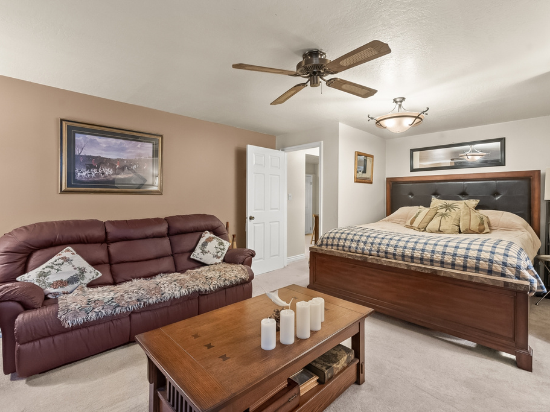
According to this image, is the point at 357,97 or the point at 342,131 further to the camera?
the point at 342,131

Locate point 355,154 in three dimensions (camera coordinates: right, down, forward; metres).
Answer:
(1.30, -0.82, 4.30)

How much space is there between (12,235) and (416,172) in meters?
5.29

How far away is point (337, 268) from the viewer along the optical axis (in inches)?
124

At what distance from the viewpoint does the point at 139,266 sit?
2931 millimetres

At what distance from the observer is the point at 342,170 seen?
13.4ft

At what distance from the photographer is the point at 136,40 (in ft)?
6.57

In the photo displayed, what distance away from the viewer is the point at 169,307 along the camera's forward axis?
97.0 inches

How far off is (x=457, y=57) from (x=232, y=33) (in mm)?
1759

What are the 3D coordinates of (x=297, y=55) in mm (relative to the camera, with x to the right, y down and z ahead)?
(187, -1195, 2152)

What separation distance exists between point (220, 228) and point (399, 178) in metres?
3.28

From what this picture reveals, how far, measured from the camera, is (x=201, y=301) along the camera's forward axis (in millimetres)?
2644

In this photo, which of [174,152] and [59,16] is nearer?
[59,16]

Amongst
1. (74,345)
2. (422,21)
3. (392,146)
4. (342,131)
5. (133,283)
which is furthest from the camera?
(392,146)

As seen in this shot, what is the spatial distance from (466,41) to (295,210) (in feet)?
12.8

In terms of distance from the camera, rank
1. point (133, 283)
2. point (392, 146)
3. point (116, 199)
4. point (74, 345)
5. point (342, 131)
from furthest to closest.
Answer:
point (392, 146) > point (342, 131) > point (116, 199) > point (133, 283) > point (74, 345)

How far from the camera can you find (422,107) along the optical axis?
328 cm

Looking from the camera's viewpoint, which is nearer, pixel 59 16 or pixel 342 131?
pixel 59 16

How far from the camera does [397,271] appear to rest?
259 cm

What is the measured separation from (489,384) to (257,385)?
166 cm

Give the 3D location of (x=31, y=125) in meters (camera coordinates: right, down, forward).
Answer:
(-2.41, -0.80, 2.81)

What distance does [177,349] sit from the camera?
4.65 ft

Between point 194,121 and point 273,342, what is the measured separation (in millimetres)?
3396
